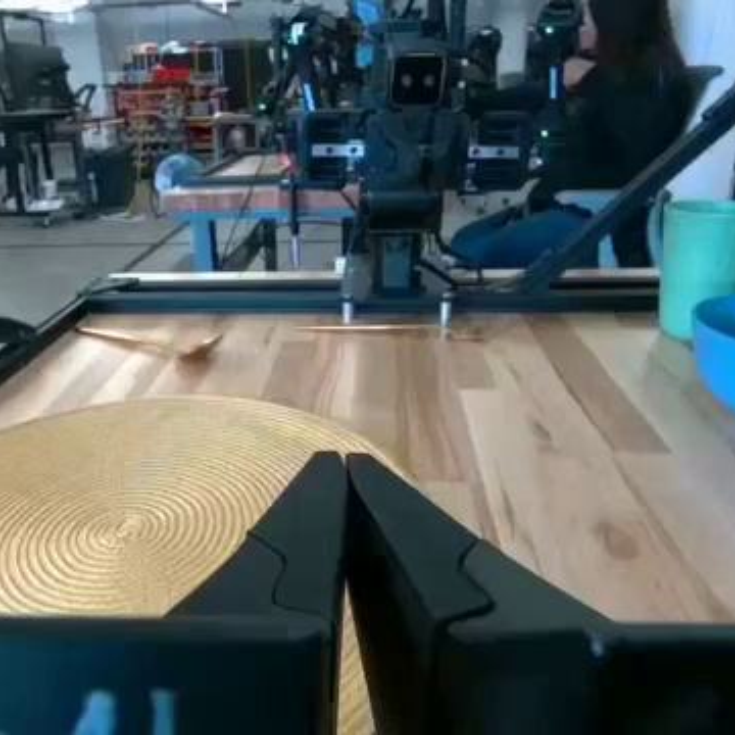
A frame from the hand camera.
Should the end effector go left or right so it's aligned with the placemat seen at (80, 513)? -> left
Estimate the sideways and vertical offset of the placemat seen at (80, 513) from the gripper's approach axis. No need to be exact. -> left: 15 centimetres, down: 17 centimetres
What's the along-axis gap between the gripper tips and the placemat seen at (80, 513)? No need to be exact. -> 27 centimetres
